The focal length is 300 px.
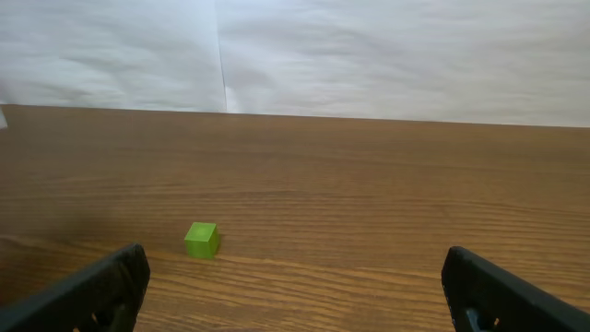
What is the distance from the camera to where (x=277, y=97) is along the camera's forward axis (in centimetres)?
63.2

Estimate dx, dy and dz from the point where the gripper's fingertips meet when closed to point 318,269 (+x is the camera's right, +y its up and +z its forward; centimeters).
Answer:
(2.5, -7.1, 20.7)

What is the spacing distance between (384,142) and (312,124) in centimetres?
15.1

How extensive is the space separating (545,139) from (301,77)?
46.2cm

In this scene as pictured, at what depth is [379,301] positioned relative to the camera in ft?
0.903

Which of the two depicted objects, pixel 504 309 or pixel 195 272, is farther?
pixel 195 272

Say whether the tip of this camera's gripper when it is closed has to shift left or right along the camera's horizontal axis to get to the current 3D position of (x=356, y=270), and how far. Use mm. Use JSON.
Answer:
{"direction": "right", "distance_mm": 63}

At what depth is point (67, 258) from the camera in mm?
321

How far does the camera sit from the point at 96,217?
37.9 cm

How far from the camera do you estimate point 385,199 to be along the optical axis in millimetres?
402

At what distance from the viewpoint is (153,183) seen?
44.1cm

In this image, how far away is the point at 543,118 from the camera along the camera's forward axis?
592 mm

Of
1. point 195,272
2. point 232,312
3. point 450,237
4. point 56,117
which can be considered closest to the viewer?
point 232,312

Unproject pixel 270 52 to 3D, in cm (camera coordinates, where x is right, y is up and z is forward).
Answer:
(-4.5, 22.7, 58.3)

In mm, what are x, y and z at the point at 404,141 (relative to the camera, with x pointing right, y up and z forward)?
(199, 50, 544)

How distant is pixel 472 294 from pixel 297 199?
0.325m

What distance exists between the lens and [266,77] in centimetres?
61.3

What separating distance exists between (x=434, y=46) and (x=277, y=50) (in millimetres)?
288

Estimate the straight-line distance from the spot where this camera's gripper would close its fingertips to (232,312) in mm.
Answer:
201

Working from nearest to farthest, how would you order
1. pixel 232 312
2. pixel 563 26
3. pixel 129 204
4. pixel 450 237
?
1. pixel 232 312
2. pixel 450 237
3. pixel 129 204
4. pixel 563 26

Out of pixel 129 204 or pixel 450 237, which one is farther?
pixel 129 204

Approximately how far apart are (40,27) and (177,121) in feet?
1.105

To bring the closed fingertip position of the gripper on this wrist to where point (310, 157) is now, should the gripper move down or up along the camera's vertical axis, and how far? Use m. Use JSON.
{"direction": "up", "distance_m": 0.050}

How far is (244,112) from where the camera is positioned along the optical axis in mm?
660

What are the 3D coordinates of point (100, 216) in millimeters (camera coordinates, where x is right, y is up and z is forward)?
(-246, -60, 380)

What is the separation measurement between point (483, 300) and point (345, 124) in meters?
0.548
